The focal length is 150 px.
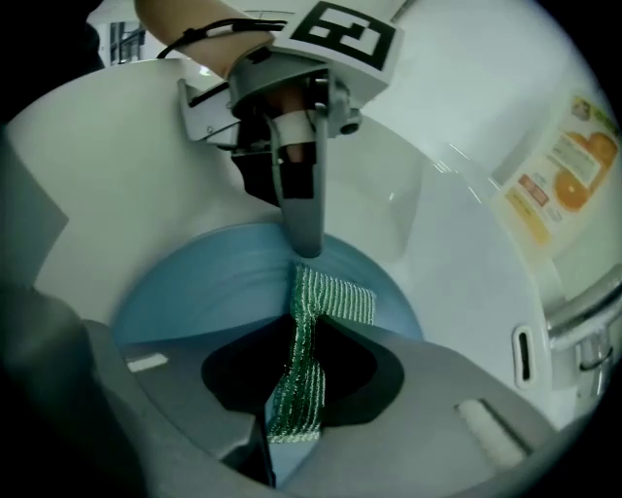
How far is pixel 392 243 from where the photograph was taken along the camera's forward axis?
198 millimetres

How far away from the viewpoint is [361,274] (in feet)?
0.450

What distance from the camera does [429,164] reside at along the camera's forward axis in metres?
0.184

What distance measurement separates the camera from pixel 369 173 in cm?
21.6

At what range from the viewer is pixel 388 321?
123mm

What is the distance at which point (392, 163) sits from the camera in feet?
0.670

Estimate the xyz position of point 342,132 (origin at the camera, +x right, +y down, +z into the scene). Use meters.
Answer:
(0.029, -0.107, 0.116)

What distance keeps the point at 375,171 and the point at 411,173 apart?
63mm

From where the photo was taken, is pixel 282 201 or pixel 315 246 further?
pixel 315 246

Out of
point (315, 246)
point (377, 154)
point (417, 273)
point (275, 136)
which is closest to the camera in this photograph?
point (275, 136)

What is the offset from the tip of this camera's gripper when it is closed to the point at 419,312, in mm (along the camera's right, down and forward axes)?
(129, 22, 30)

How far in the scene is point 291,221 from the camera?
0.349ft

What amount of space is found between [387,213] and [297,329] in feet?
0.705

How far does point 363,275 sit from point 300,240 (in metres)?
0.071

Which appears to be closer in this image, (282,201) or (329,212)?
(282,201)

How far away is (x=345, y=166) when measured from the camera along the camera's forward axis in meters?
0.215

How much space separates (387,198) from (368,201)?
37 mm

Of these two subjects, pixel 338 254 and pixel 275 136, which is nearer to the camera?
pixel 275 136

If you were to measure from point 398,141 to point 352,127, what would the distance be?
145 mm

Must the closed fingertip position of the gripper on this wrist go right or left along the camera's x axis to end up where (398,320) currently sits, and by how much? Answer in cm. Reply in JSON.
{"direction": "right", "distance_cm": 9.0}

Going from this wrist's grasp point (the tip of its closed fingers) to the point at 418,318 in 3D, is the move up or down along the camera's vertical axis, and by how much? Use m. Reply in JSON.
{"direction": "down", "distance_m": 0.028}

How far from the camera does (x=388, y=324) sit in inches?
4.81

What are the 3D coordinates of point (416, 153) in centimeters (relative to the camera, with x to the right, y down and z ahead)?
(17.5, -15.6, 18.9)

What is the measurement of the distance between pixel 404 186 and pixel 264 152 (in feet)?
0.725

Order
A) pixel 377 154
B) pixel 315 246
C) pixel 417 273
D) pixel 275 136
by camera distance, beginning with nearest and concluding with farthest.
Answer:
pixel 275 136
pixel 315 246
pixel 417 273
pixel 377 154

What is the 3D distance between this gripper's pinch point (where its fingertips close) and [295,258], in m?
0.048

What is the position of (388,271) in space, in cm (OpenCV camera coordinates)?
(9.9, 3.2, 17.5)
